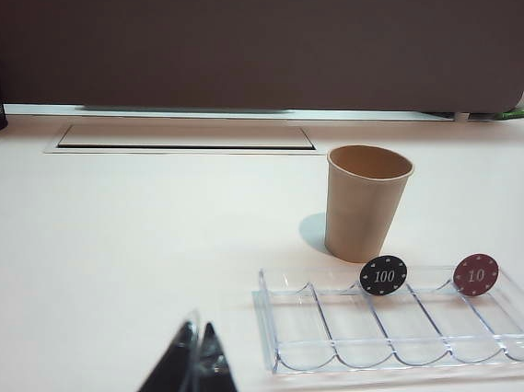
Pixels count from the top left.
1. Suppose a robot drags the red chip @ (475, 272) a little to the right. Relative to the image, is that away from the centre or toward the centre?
away from the centre
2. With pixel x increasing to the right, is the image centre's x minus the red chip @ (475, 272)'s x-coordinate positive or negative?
negative
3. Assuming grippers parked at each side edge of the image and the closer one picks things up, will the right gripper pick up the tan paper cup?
yes
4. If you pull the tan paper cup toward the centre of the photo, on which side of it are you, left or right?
left
